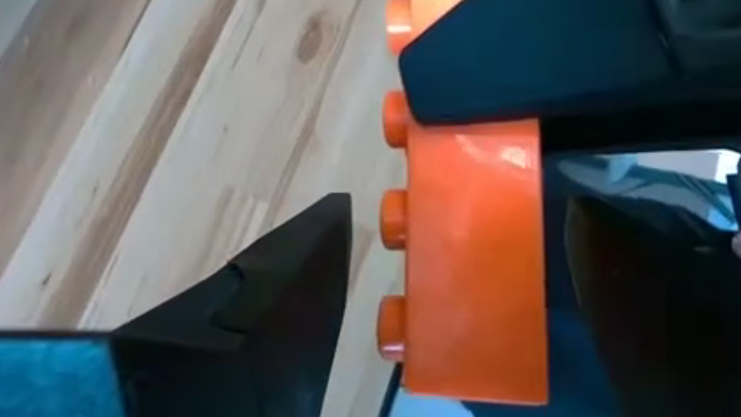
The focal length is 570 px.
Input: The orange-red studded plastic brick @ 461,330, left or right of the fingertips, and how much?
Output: Left by 0.003 metres
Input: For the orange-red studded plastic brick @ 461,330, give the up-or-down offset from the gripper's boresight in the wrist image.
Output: Down by 0.008 metres
